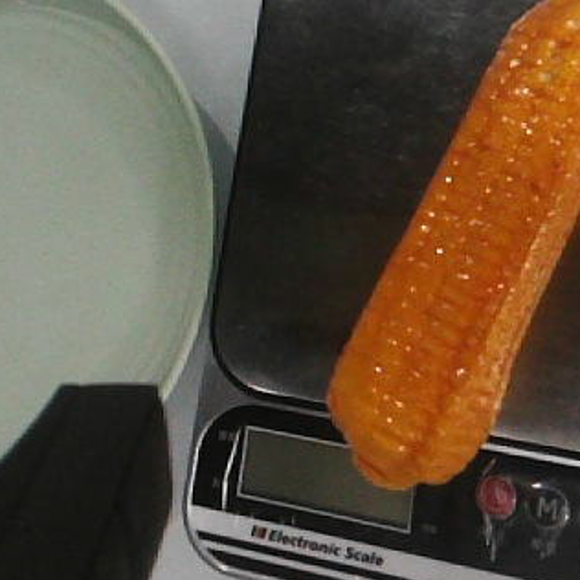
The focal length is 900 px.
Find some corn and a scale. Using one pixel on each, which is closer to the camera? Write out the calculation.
Corn: pixel (423, 368), depth ≈ 21.3 cm
Scale: pixel (382, 26), depth ≈ 26.7 cm
Compare the depths: 21.3 < 26.7
Closer: corn
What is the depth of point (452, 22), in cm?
26.2
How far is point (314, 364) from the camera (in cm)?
26.1
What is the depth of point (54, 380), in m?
0.309
